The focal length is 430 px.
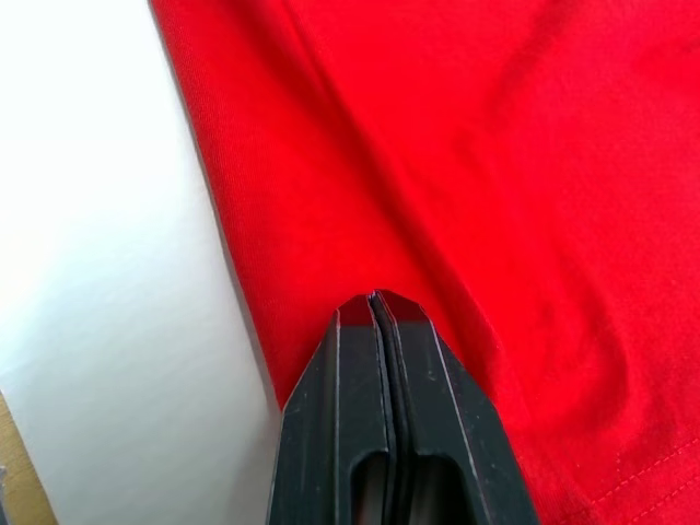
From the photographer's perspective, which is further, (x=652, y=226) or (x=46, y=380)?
(x=652, y=226)

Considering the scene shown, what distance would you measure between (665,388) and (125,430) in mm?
120

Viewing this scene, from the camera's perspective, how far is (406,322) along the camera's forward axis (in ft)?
0.247

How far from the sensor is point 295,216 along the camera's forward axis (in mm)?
101

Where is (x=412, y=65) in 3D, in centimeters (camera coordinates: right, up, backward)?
(1.9, 5.8, -12.7)

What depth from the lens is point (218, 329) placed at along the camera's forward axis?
0.095 metres

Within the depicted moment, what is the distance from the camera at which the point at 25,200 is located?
0.101m

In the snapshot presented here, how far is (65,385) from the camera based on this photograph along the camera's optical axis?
8.7 cm

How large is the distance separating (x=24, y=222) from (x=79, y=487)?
60 millimetres

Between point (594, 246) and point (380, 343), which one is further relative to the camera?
point (594, 246)

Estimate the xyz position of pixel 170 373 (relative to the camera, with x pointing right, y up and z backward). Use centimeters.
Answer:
(-3.9, -2.4, -9.1)

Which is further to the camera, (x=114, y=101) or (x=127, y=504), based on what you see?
(x=114, y=101)

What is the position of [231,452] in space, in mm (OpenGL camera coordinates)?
(-24, -39, -87)

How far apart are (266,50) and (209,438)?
100mm

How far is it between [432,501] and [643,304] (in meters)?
0.086

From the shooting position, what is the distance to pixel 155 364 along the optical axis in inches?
3.59

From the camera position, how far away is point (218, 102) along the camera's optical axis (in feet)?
0.361

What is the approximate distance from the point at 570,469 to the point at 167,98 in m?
0.132

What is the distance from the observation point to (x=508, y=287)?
0.103m

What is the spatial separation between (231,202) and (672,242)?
122mm

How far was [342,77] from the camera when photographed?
11.6cm
